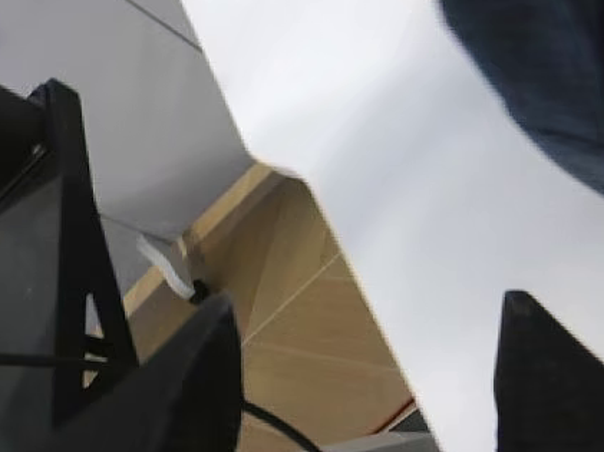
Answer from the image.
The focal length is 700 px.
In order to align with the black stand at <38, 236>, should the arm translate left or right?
left
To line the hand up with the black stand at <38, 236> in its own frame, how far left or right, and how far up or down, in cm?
left: 22 / down: 15
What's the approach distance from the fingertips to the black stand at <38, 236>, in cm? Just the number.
34
